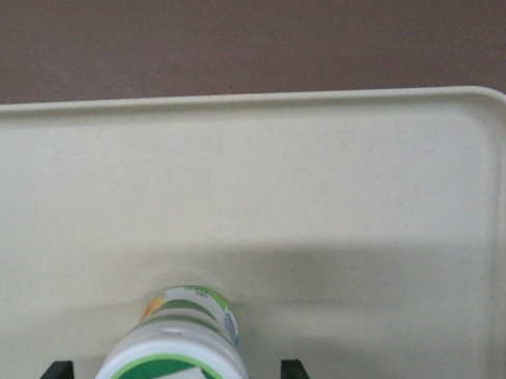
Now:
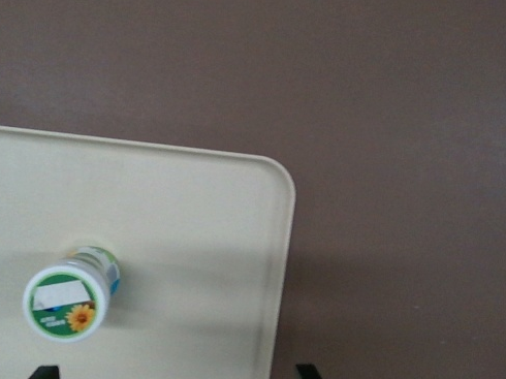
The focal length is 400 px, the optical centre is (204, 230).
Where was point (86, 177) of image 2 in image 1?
[163, 170]
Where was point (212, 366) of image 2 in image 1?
out of view
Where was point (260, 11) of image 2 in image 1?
out of view
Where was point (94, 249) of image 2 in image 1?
[192, 290]
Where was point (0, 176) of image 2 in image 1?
[28, 188]
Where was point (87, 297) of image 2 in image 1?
out of view
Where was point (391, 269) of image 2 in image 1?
out of view
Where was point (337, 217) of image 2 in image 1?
out of view
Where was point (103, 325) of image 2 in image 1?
out of view
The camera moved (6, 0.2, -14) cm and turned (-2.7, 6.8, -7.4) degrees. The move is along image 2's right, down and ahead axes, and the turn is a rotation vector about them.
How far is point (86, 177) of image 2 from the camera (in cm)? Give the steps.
In image 1: (163, 170)
Lens distortion: small
With the camera's turn undone = (163, 170) rotated by (2.7, -6.8, 7.4) degrees = (123, 141)
Disparity in x = 123 - 86 = 37 px
Pixels from centre = 123 - 204 = -81 px
Depth = (focal length * move right - pixels from centre * move ahead) / disparity = (400 * 6 - (-81) * (-14)) / 37 = (2400 - 1134) / 37 = 1266 / 37 = 34.2 cm
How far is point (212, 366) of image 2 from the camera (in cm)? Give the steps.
In image 1: out of view, so can't triangulate
Depth ≈ 36.6 cm
